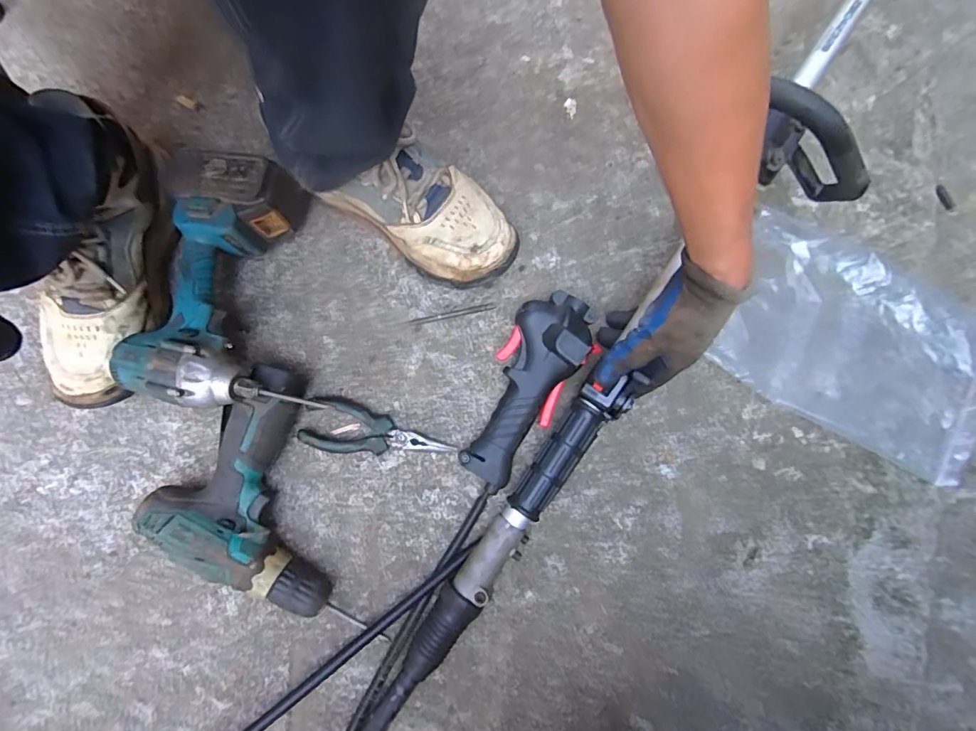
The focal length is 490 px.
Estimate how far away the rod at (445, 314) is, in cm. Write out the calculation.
Edges: (406, 324), (495, 305)
True span: about 10.0 cm
Span in the image = sqrt((495 - 406)^2 + (324 - 305)^2) = 91 px
Depth = focal length * true span / span in the image = 490 * 10.0 / 91 = 53.8 cm
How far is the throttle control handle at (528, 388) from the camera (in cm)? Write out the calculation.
Edges: (572, 295), (479, 478)
True span: about 21.1 cm
Span in the image = sqrt((572 - 479)^2 + (478 - 295)^2) = 205 px
Depth = focal length * true span / span in the image = 490 * 21.1 / 205 = 50.4 cm
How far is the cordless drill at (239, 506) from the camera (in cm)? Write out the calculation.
Edges: (277, 363), (277, 606)
True span: about 23.4 cm
Span in the image = 606 - 363 = 243 px
Depth = focal length * true span / span in the image = 490 * 23.4 / 243 = 47.2 cm
